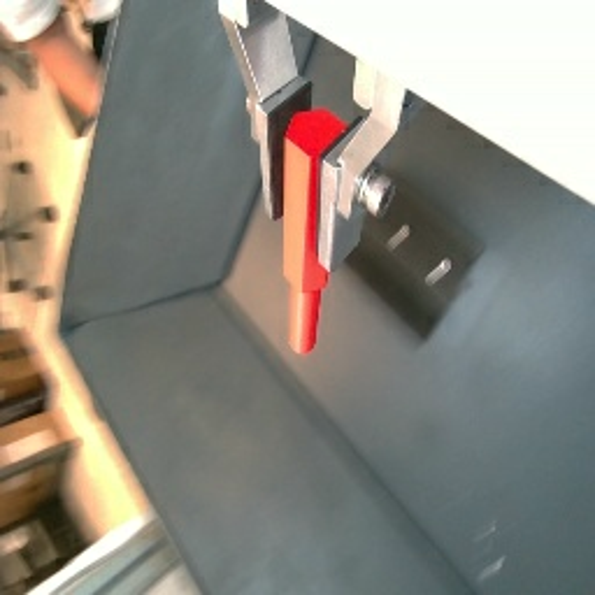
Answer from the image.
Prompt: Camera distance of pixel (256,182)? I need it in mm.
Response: 494 millimetres

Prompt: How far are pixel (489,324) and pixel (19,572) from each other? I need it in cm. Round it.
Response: 248 centimetres

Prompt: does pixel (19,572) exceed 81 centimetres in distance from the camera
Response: yes

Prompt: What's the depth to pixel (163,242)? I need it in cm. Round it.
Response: 51 centimetres

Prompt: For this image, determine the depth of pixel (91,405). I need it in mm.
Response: 481 millimetres

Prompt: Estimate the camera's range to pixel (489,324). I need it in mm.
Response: 363 millimetres

